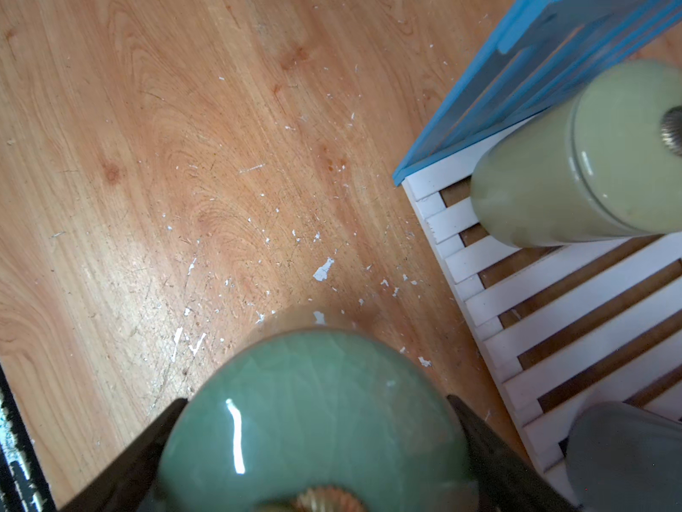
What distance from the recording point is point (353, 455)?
62 millimetres

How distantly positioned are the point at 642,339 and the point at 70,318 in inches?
17.20

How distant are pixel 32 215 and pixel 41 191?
0.68 inches

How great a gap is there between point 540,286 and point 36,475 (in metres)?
0.382

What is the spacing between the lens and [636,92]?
5.49 inches

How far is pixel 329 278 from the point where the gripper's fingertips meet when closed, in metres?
0.130

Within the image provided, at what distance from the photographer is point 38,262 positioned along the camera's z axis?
0.621 feet

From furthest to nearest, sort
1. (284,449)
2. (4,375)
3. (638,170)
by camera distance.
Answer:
(4,375) > (638,170) > (284,449)

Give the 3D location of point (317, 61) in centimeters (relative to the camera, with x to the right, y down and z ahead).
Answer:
(-2.0, -15.3, 23.7)

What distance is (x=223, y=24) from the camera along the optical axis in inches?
8.93

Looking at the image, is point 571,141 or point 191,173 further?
point 191,173

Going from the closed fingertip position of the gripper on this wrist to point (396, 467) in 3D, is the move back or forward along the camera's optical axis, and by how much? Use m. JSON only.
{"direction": "back", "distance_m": 0.032}

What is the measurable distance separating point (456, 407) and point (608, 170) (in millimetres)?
127

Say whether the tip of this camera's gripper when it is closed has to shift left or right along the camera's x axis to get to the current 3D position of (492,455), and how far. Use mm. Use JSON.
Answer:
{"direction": "right", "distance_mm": 44}

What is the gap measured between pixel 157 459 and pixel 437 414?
0.071 m

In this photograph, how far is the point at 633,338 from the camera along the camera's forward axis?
0.792 feet

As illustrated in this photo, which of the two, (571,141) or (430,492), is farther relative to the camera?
(571,141)

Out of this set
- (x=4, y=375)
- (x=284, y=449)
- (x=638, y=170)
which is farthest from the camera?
(x=4, y=375)

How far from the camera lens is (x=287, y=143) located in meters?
0.227

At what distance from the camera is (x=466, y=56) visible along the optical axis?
10.20 inches

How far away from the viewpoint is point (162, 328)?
0.655 feet

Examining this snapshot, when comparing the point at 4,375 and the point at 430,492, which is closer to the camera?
the point at 430,492

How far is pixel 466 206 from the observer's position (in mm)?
228

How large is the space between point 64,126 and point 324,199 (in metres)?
0.208

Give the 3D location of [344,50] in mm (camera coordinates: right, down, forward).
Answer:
(2, -164, 242)

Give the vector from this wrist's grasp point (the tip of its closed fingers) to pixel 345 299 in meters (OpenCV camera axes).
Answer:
(0.010, -0.018, 0.127)

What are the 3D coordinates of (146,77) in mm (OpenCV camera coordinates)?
(-156, -134, 213)
